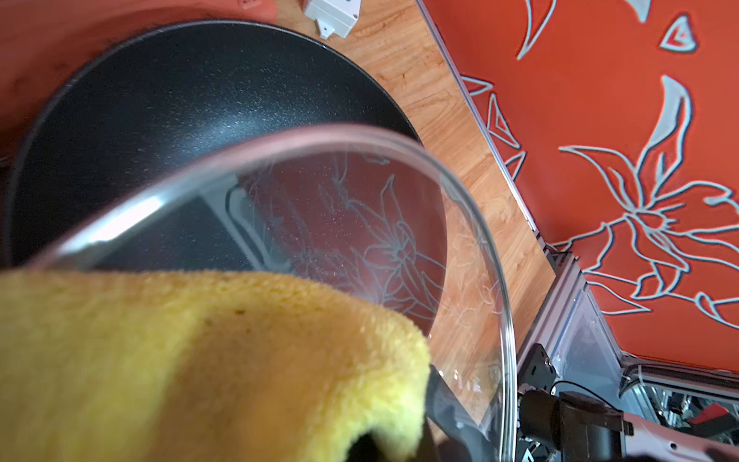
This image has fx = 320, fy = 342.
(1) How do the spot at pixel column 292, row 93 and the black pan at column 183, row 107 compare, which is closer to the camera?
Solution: the black pan at column 183, row 107
